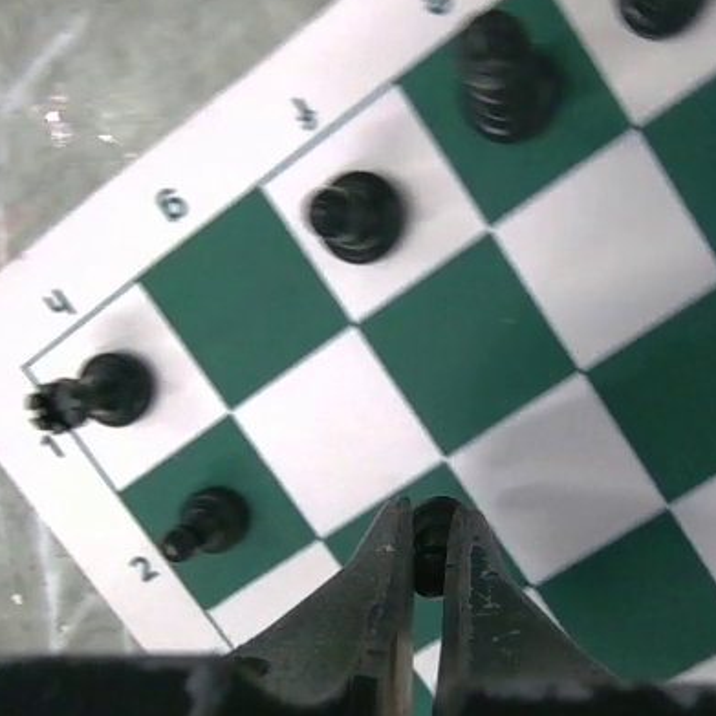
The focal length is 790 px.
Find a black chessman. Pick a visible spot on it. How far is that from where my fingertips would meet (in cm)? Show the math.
Where the fingertips would meet: pixel (441, 524), depth ≈ 14.9 cm
Black chessman: pixel (107, 398), depth ≈ 17.7 cm
Ahead = object depth - fingertip depth = 17.7 - 14.9 = 2.8 cm
Right of the fingertips ≈ -7.7 cm
Down from the fingertips ≈ -2.5 cm
Straight-line distance = sqrt(ahead^2 + right^2 + down^2) = sqrt(2.8^2 + (-7.7)^2 + (-2.5)^2) = 8.6 cm
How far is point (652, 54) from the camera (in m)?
0.161
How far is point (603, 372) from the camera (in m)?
0.176
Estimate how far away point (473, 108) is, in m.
0.158
